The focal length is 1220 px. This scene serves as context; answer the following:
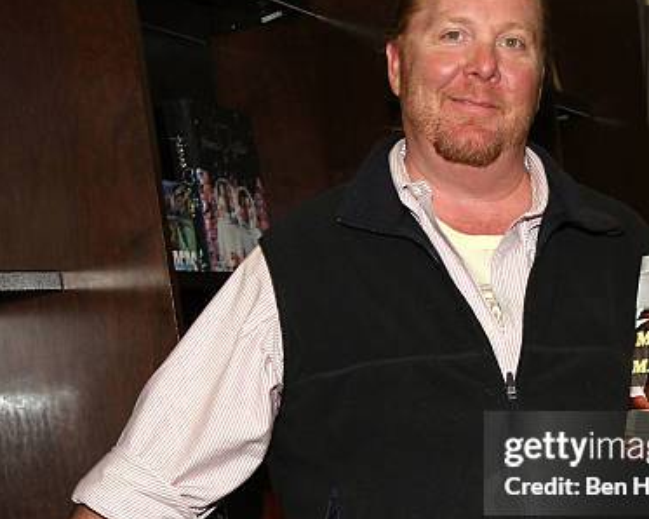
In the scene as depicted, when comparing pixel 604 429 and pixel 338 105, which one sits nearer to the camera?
pixel 604 429

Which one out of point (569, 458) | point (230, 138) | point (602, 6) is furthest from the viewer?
point (602, 6)

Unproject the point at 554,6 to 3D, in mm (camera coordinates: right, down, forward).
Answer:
(658, -724, 3495)

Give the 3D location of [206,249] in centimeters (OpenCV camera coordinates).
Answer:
(-19, -1, 195)

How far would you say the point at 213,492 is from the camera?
1.55 meters

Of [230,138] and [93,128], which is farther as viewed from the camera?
[230,138]

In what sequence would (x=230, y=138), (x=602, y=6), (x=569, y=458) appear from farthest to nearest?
1. (x=602, y=6)
2. (x=230, y=138)
3. (x=569, y=458)

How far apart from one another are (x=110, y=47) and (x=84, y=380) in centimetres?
44

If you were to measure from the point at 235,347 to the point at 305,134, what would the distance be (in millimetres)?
794

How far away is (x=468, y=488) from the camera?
149cm

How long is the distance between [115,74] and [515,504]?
29.4 inches

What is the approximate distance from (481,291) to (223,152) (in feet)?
2.05

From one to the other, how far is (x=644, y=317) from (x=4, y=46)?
929 mm

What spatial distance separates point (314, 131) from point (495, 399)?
89cm

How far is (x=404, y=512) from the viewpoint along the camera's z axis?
149 cm

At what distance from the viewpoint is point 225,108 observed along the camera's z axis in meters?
2.13

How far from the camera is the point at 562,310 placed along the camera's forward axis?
158cm

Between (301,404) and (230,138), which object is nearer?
(301,404)

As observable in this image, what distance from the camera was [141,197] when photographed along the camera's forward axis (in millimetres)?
1588

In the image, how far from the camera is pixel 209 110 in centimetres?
203

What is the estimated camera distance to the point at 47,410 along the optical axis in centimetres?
167

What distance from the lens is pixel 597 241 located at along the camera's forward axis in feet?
5.46

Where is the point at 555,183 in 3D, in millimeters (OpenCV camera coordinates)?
(325, -106, 1703)
